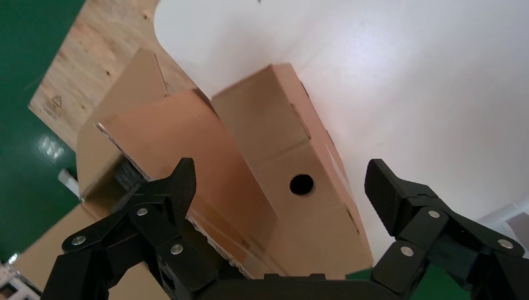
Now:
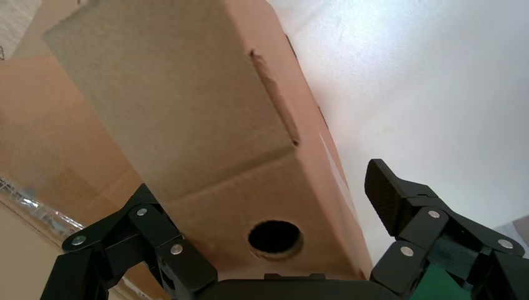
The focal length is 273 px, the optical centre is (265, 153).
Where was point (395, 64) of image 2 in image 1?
[378, 96]
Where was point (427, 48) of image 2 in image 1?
[400, 85]
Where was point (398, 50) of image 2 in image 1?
[380, 87]
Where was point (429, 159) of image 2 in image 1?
[414, 165]
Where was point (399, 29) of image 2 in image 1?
[379, 73]
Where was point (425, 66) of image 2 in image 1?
[401, 97]
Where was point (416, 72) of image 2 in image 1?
[394, 101]
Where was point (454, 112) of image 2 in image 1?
[427, 129]
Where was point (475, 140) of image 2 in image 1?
[446, 149]
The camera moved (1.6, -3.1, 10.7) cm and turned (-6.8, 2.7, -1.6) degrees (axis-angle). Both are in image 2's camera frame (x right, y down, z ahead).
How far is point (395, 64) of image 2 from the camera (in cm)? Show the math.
Same point in image 1: (378, 96)
Lens distortion: small
Corrected for the turn = (378, 96) rotated by (6.8, -2.7, 1.6) degrees = (369, 66)
Parallax in x = 369 - 395 = -26 px
Pixels from centre = 369 - 265 = 104 px
Depth = (focal length * move right - pixels from centre * move ahead) / parallax = (273 * 1.6 - 104 * 10.7) / (-26) = (436.8 - 1112.8) / (-26) = -676 / (-26) = 26.0 cm
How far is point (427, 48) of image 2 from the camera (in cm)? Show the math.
Same point in image 1: (400, 85)
Lens distortion: small
Corrected for the turn = (400, 85) rotated by (6.8, -2.7, 1.6) degrees = (391, 55)
Parallax in x = 391 - 427 = -36 px
Pixels from centre = 391 - 265 = 126 px
Depth = (focal length * move right - pixels from centre * move ahead) / parallax = (273 * 1.6 - 126 * 10.7) / (-36) = (436.8 - 1348.2) / (-36) = -911.4 / (-36) = 25.3 cm
